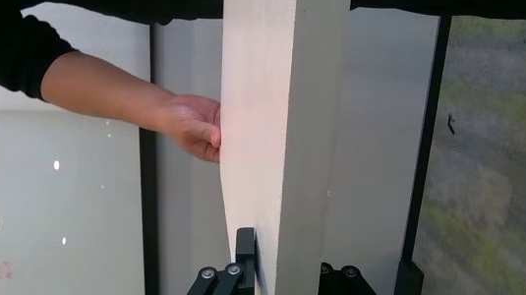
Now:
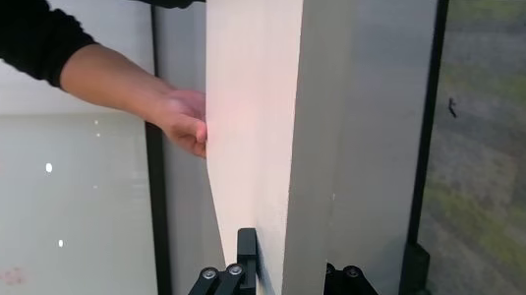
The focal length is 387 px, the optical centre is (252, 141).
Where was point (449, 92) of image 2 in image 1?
[449, 108]
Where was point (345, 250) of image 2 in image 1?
[338, 263]
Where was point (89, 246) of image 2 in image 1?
[80, 245]
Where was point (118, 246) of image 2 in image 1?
[109, 246]
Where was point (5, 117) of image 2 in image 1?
[3, 113]
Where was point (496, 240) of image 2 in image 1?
[489, 262]
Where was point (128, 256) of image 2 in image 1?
[118, 257]
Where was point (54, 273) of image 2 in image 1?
[45, 270]
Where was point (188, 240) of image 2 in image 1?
[178, 244]
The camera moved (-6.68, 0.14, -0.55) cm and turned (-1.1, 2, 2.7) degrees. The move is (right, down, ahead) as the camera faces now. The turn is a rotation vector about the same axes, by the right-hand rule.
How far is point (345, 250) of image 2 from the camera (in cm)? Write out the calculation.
Same point in image 1: (338, 263)
Lens distortion: small
With the camera's turn undone = (338, 263) rotated by (1.1, -2, -2.7) degrees = (329, 250)
Disparity in x = 329 - 345 = -16 px
Pixels from centre = 329 - 252 = 77 px
Depth = (focal length * move right - pixels from centre * move ahead) / disparity = (387 * (-6.68) - 77 * (-0.55)) / (-16) = (-2585.16 - (-42.35)) / (-16) = -2542.81 / (-16) = 158.9 cm
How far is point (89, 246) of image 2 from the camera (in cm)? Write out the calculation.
Same point in image 1: (80, 245)
Lens distortion: small
With the camera's turn undone = (80, 245) rotated by (1.1, -2, -2.7) degrees = (70, 247)
Disparity in x = 70 - 89 = -19 px
Pixels from centre = 70 - 252 = -182 px
Depth = (focal length * move right - pixels from centre * move ahead) / disparity = (387 * (-6.68) - (-182) * (-0.55)) / (-19) = (-2585.16 - 100.1) / (-19) = -2685.26 / (-19) = 141.3 cm
